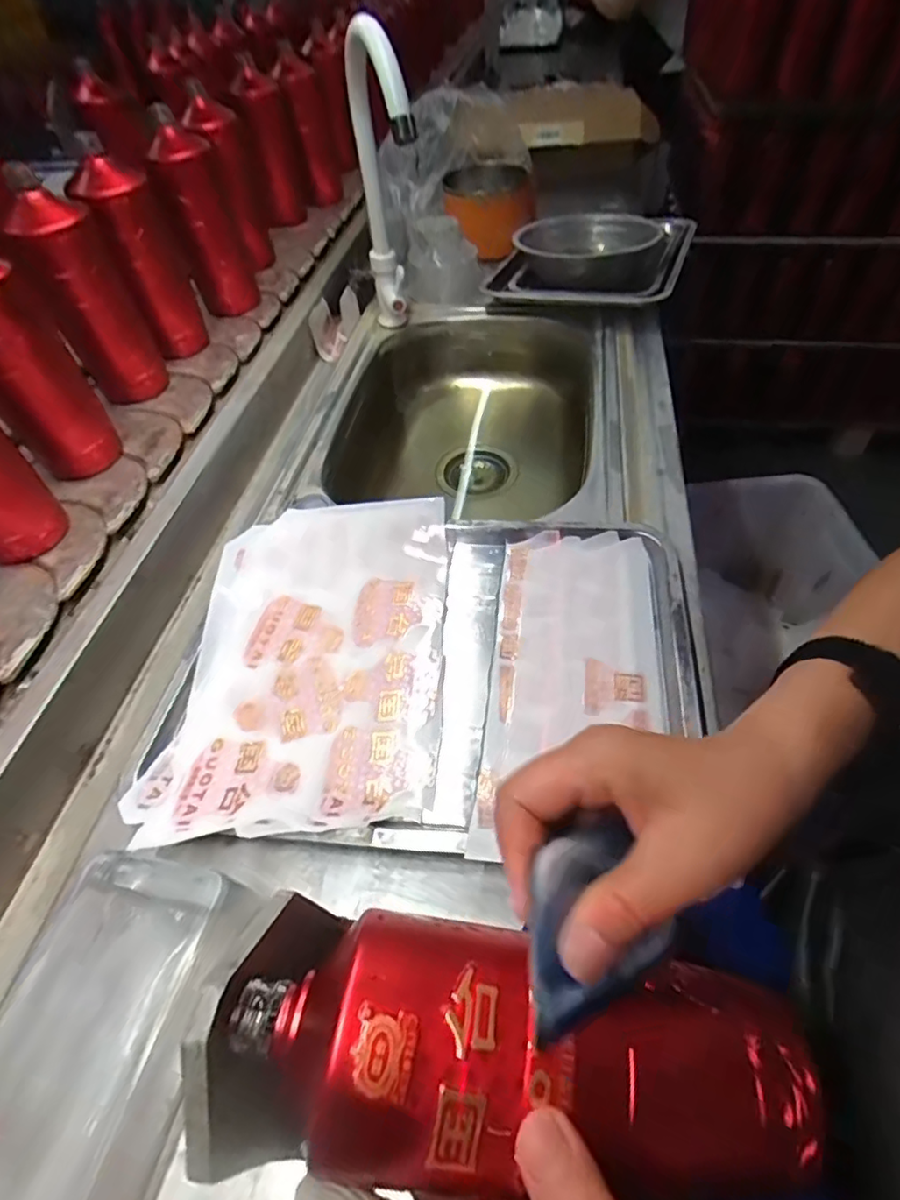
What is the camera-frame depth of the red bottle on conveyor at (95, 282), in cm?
60.1
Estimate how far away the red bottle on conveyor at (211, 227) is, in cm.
73.0
